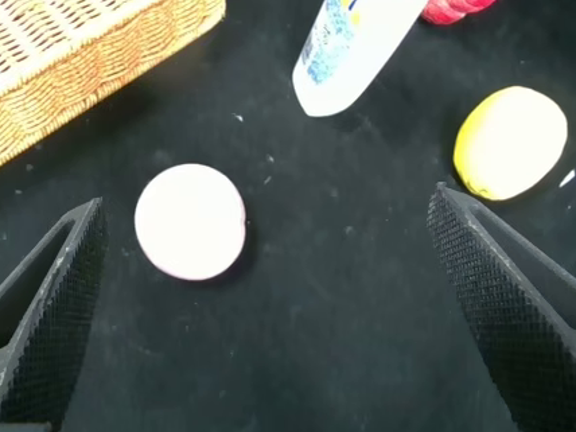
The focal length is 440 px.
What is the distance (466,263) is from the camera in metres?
0.108

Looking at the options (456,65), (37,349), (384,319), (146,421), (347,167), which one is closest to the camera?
(37,349)

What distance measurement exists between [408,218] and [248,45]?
176mm

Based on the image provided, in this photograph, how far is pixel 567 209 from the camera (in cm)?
36.2

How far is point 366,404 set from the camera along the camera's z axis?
0.275m

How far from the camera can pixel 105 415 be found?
235 mm

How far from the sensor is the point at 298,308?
0.281 meters

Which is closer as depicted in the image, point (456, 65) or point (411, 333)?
point (411, 333)

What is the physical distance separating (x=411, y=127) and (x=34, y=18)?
265 millimetres

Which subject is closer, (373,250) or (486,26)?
(373,250)

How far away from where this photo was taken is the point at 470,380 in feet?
0.983

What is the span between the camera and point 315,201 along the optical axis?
307 millimetres

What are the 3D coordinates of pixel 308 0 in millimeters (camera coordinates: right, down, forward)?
(16, -175, 358)

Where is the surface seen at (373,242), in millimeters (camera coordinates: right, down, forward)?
(58, 19, 310)

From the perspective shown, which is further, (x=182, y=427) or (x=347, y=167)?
(x=347, y=167)

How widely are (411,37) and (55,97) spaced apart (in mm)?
280

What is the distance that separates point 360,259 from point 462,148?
109 mm

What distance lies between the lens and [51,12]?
0.227 meters

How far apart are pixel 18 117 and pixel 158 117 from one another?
90 millimetres

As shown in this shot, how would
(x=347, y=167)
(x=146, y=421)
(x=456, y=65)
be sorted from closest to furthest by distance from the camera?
(x=146, y=421) < (x=347, y=167) < (x=456, y=65)

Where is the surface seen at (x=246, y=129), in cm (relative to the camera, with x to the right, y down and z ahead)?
(-3.0, -6.1, 31.0)

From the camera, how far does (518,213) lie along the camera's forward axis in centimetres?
34.9

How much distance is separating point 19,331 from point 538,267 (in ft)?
0.326
